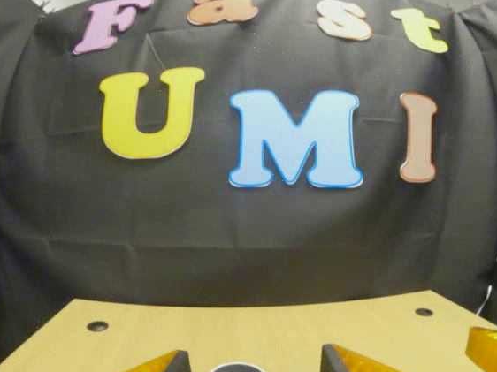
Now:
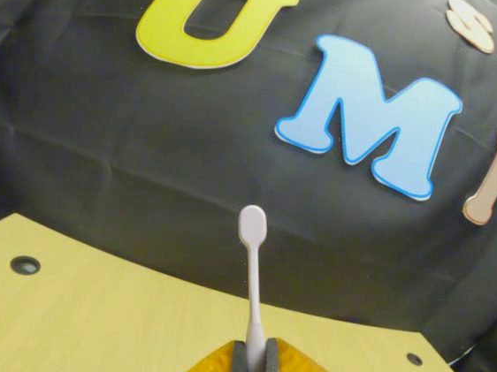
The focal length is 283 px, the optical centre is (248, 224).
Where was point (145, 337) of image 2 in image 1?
[193, 346]
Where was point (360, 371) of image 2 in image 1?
[371, 332]
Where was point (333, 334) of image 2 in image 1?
[344, 313]
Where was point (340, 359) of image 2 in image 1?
[351, 328]
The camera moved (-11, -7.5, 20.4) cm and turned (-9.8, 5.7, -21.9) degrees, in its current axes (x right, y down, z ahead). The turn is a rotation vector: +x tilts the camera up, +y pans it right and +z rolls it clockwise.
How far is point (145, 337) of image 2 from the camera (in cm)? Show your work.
Same point in image 1: (193, 346)
Lens distortion: too large to triangulate
Estimated depth ≈ 41.9 cm
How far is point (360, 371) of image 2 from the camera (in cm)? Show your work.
Same point in image 1: (371, 332)
Lens distortion: too large to triangulate
Estimated depth ≈ 50.2 cm
